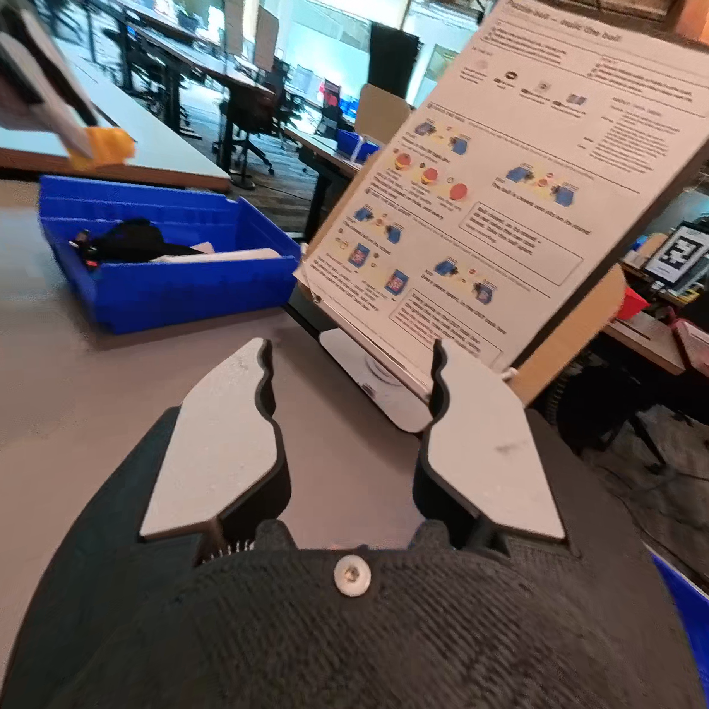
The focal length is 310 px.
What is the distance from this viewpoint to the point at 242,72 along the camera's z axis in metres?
3.205

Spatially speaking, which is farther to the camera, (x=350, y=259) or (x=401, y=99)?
(x=401, y=99)

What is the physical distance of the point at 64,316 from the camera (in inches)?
14.69

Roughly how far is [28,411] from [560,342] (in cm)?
51.6

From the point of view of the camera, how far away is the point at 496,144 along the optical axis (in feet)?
1.187

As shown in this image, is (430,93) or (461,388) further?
(430,93)

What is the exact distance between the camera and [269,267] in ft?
1.518

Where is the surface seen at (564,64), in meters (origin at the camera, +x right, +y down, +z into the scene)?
(0.234, -0.323, 0.354)

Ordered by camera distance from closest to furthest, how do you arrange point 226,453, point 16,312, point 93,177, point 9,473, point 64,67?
point 226,453
point 9,473
point 64,67
point 16,312
point 93,177

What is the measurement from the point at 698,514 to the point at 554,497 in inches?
104.02

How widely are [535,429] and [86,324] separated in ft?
1.568

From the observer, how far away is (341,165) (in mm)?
1801

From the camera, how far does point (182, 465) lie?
7.1 centimetres

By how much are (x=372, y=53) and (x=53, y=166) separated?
1.672m

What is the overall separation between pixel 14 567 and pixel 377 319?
0.367 metres

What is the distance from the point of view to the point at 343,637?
4.3cm

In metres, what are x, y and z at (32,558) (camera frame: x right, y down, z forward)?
(-0.227, 0.144, 0.216)

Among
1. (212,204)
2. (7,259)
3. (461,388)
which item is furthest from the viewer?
(212,204)

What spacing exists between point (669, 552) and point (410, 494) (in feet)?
6.233

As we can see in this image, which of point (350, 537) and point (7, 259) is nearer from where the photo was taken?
point (350, 537)

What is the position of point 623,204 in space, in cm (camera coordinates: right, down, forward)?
(26.6, -14.8, 31.2)

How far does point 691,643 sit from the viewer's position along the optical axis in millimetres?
275

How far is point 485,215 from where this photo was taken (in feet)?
1.168
